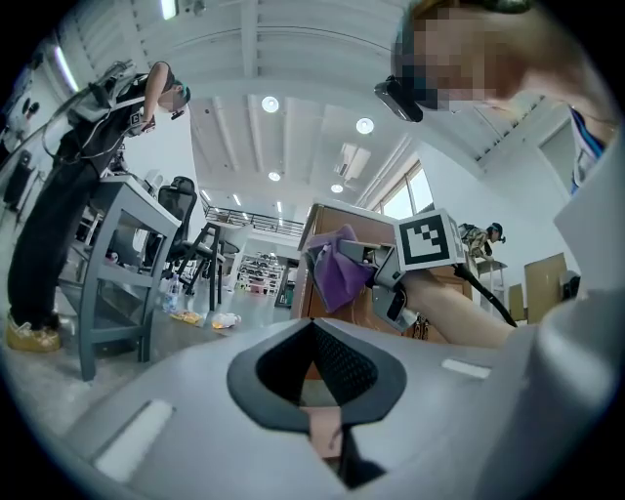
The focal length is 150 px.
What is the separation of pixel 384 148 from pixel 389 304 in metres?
5.926

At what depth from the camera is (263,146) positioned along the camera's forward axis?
5290mm

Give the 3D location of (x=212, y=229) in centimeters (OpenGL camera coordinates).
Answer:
(-79.2, 14.1, -104.4)

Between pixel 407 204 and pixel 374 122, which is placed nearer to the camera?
pixel 374 122

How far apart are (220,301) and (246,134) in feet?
20.417

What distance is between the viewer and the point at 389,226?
0.355 m

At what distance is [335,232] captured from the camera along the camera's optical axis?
0.291 m

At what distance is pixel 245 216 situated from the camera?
7246 mm

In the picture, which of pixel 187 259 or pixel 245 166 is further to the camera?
pixel 245 166

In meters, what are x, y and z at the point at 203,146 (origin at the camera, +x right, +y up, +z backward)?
(-4.879, 4.501, -5.008)

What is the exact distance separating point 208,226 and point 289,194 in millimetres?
6662

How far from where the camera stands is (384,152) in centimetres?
445.9

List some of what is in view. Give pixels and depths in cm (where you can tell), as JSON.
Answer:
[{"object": "cloth", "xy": [338, 274], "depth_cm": 27.4}, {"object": "grey desk", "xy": [118, 254]}]

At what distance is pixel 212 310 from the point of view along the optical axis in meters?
0.914

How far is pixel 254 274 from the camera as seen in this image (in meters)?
6.481

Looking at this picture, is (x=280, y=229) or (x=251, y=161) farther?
(x=280, y=229)

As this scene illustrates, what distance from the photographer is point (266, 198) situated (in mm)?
7174

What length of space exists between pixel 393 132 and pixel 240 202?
288.21 inches
